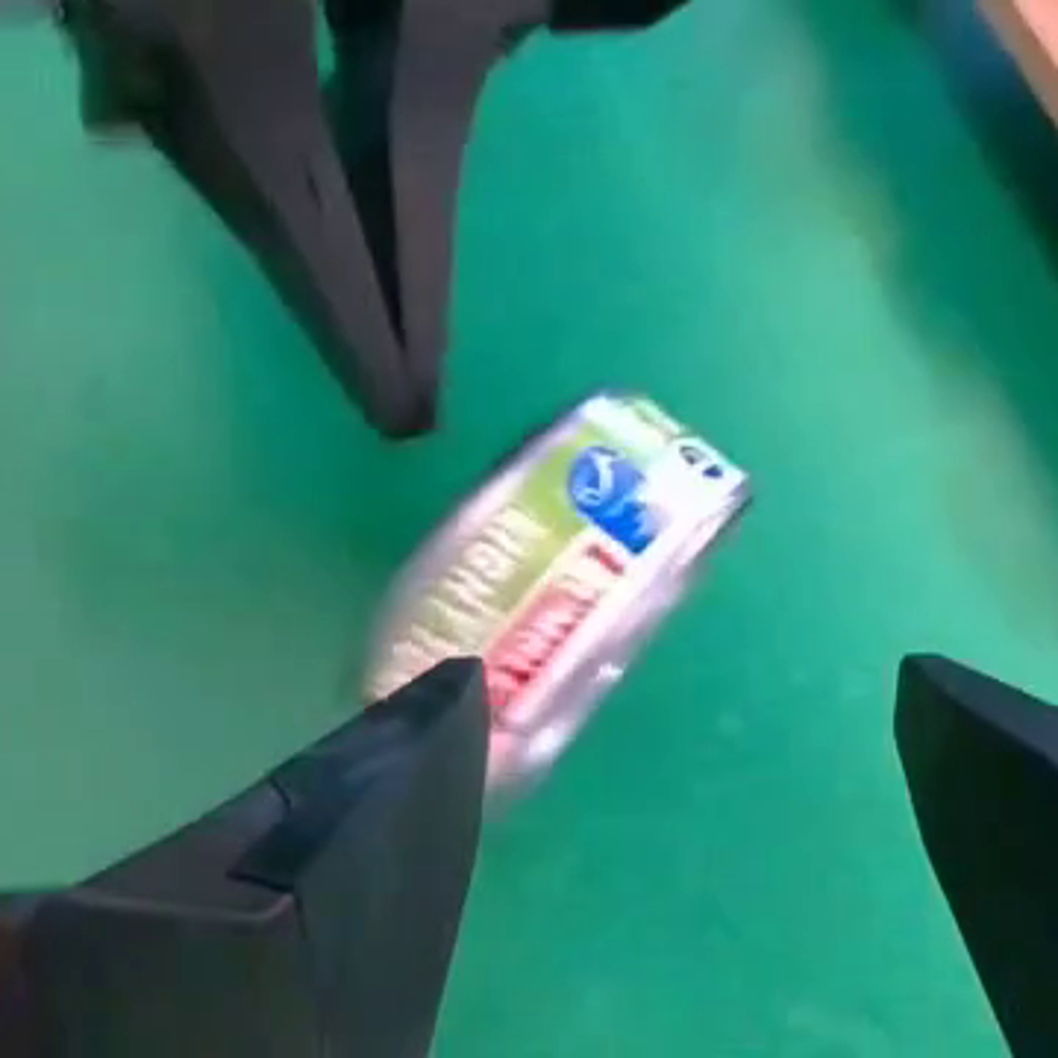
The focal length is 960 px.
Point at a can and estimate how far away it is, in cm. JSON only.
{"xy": [536, 589], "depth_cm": 14.2}
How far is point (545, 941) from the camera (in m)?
0.20
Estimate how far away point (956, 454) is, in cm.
27.6
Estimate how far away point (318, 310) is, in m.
0.16
